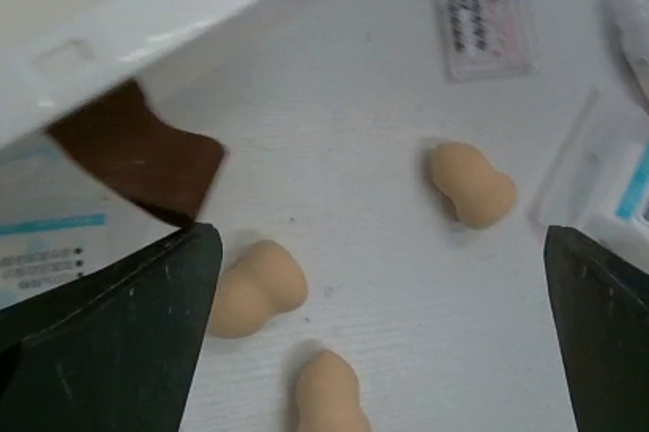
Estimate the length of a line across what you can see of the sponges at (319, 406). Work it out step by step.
Actual size ~ 3.5 cm
Opposite edges: (292, 406), (360, 406)
Size in pixels = 360 - 292 = 68 px
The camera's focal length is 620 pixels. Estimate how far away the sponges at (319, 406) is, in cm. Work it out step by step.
Depth = focal length * actual size / size in pixels = 620 * 3.5 / 68 = 31.9 cm
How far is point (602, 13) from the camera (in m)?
0.447
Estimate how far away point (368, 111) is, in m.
0.368
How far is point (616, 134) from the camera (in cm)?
42.6
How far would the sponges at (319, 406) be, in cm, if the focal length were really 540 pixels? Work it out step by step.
Depth = focal length * actual size / size in pixels = 540 * 3.5 / 68 = 27.8 cm
